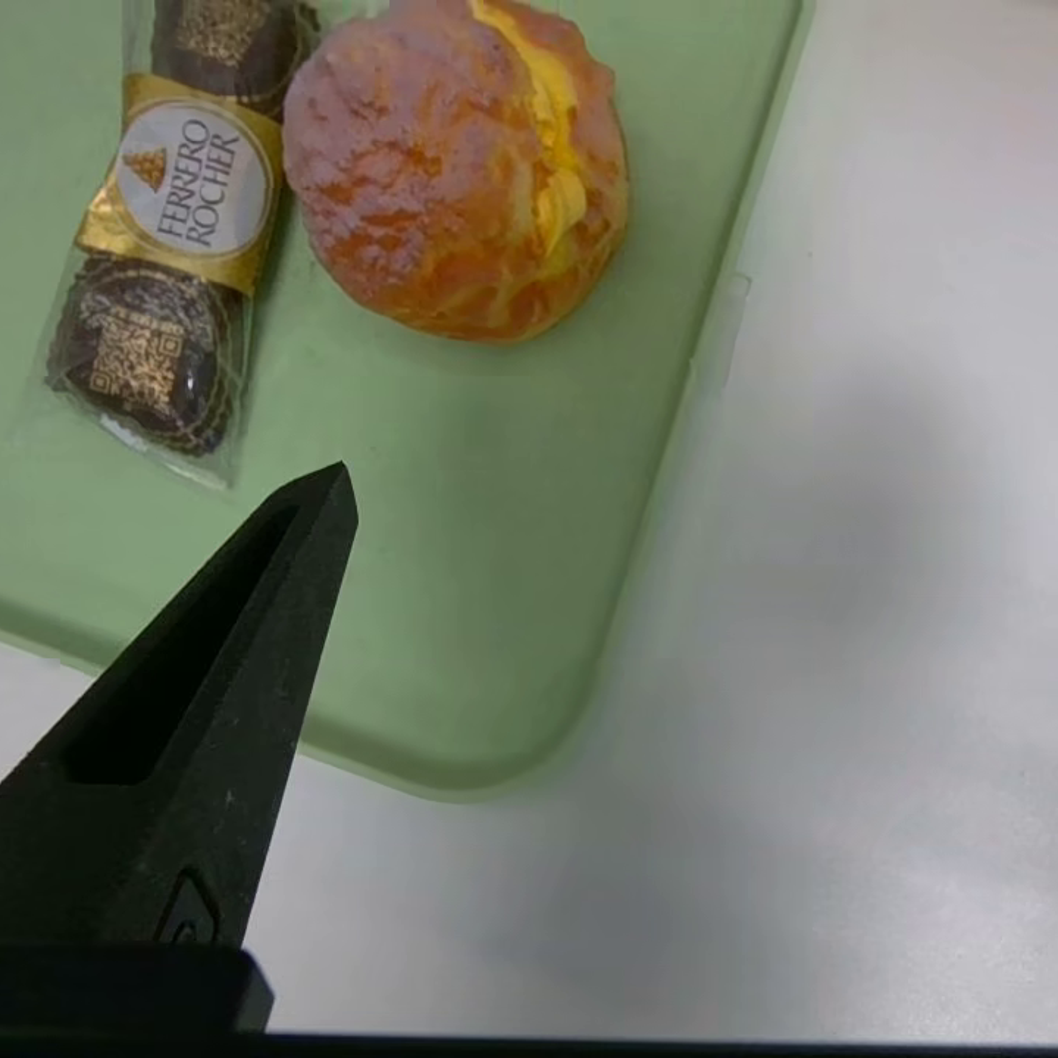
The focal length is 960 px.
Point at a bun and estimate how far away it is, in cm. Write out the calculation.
Pixel: (456, 163)
Edge pixels: (287, 172), (629, 172)
Size in the image = 629 − 287 = 342 px
Physical size ≈ 7.3 cm
Distance from the camera = focal length × physical size ÷ size in the image = 960 × 7.3 ÷ 342 = 20.5 cm
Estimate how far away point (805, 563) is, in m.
0.224
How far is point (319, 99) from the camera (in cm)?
18.9
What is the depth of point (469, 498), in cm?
23.6
